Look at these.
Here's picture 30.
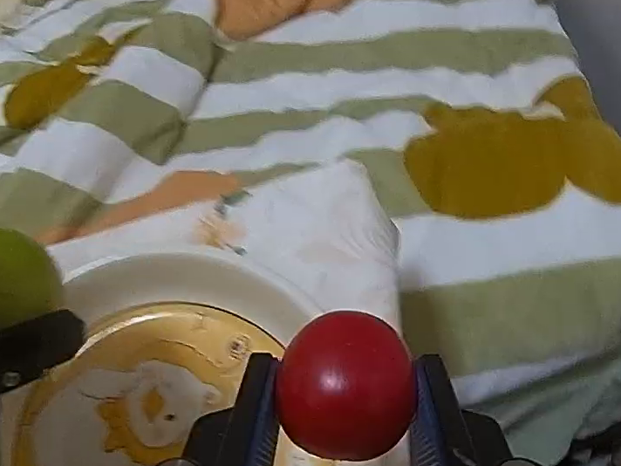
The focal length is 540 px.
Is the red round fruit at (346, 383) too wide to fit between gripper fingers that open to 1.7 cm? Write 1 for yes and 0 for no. 1
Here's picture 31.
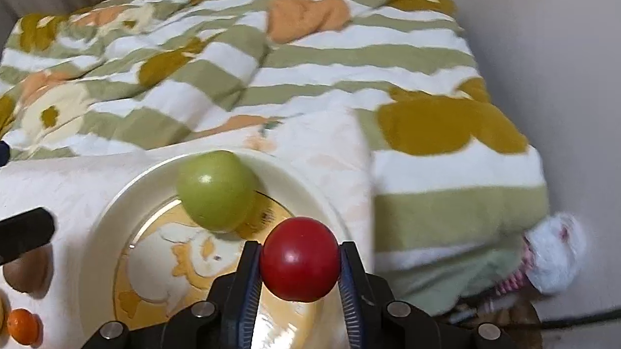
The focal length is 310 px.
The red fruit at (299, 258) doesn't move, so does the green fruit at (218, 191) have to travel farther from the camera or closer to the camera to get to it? Closer
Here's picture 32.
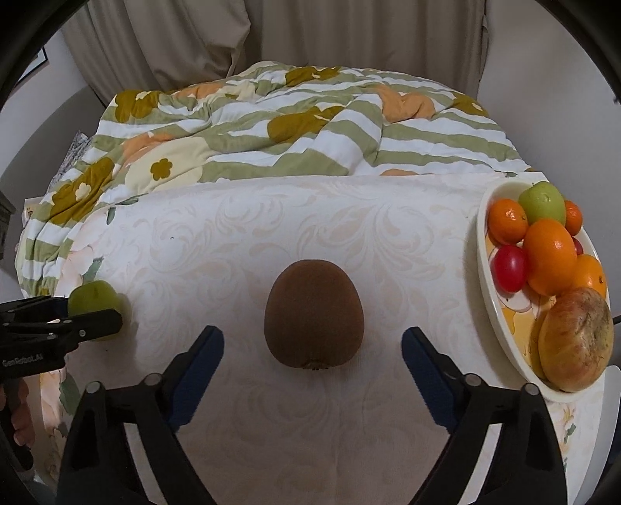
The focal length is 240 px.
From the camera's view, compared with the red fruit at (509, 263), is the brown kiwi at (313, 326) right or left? Left
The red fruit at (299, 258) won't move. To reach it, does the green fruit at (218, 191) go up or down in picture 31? Down
